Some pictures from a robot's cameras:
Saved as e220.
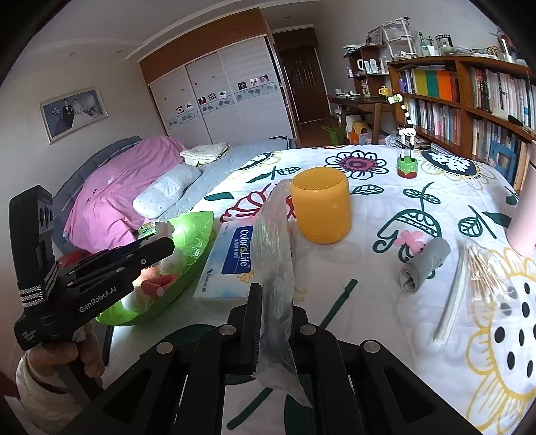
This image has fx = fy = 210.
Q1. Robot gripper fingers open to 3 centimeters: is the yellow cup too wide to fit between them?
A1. Yes.

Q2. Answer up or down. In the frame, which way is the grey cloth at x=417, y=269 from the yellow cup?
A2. Down.

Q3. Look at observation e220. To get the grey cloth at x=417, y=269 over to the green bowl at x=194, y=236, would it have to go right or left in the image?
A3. Left.

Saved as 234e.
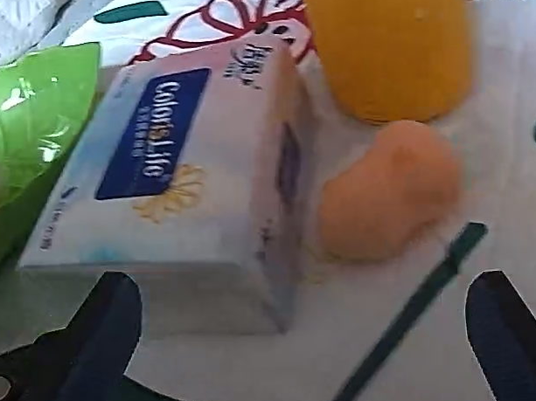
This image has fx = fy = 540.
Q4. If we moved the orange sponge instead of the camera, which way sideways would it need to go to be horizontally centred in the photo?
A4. Left.

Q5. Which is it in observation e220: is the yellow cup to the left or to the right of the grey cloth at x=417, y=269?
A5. Left.

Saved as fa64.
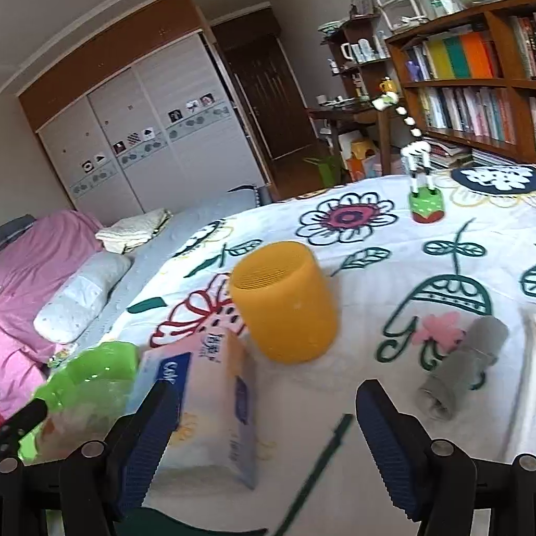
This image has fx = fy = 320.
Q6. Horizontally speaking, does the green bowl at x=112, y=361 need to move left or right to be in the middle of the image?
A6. Right.

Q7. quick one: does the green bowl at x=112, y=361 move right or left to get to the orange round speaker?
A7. Right.

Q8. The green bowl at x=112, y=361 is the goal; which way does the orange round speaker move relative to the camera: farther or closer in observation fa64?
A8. Farther.

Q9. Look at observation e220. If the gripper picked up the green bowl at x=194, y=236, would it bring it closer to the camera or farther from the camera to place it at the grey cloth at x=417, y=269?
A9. Closer.

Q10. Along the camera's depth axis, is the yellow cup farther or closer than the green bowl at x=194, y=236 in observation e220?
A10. Closer.

